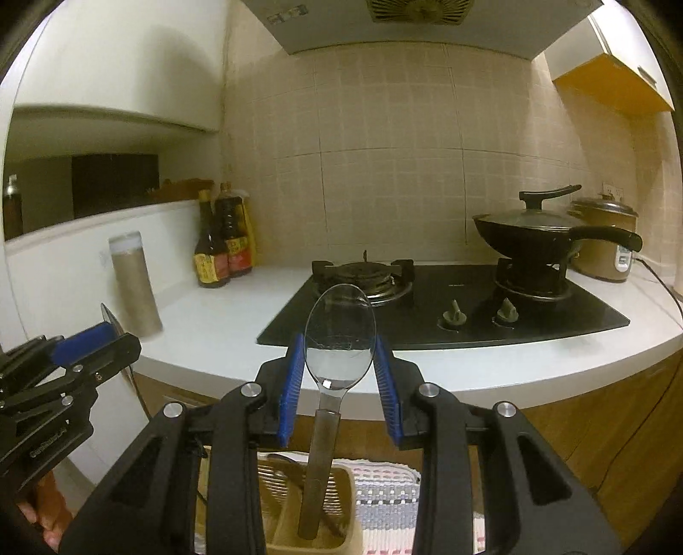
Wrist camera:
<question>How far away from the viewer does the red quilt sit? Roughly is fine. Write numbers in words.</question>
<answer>not in view</answer>
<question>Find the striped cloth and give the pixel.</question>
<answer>[380, 495]</answer>
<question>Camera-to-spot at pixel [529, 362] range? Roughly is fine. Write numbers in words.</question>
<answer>twenty-seven centimetres</answer>
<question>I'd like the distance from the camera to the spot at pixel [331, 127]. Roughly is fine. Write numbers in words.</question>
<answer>seventy-two centimetres</answer>
